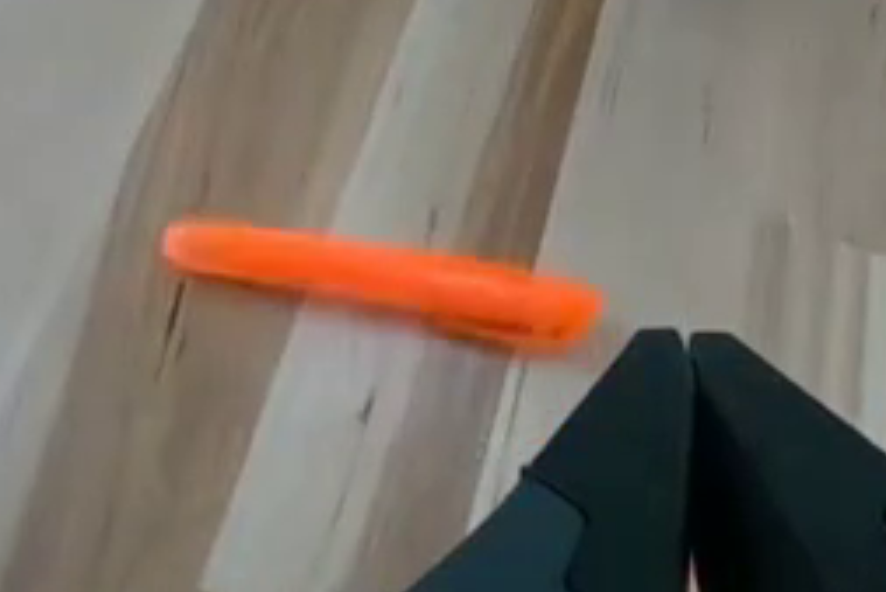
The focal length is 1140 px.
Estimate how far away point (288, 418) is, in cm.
21.9
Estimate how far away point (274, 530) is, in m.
0.210
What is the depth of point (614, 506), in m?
0.070
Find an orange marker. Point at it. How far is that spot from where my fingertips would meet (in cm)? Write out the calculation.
Where the fingertips would meet: pixel (702, 396), depth ≈ 11.0 cm
Orange marker: pixel (506, 306), depth ≈ 23.5 cm
Forward = object depth - fingertip depth = 23.5 - 11.0 = 12.5 cm
Right of the fingertips ≈ -2.9 cm
Down from the fingertips ≈ 0.3 cm
Straight-line distance = sqrt(forward^2 + right^2 + down^2) = sqrt(12.5^2 + (-2.9)^2 + 0.3^2) = 12.8 cm
